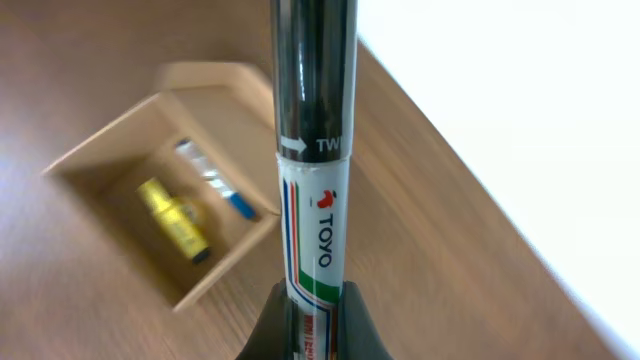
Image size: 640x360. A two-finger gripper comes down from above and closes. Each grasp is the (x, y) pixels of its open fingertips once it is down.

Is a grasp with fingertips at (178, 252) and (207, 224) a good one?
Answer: Yes

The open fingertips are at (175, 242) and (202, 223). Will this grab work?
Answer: Yes

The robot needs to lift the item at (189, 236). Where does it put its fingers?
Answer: [[181, 258], [195, 204]]

